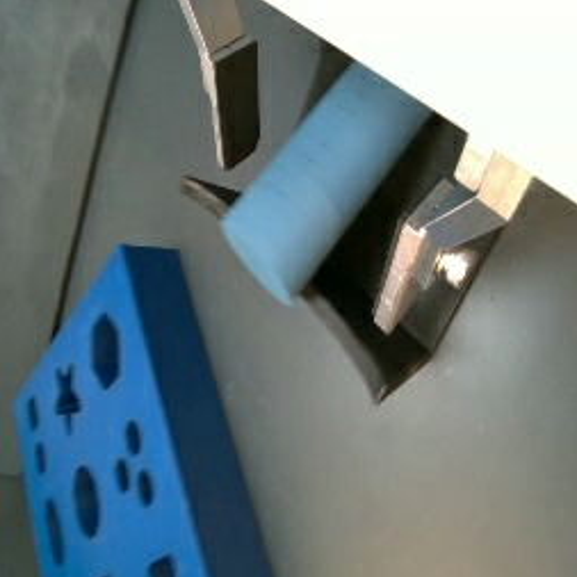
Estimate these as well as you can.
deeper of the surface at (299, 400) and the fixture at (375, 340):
The surface at (299, 400)
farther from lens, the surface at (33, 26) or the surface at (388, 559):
The surface at (33, 26)
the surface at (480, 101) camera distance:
7 centimetres
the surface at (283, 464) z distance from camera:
23 centimetres
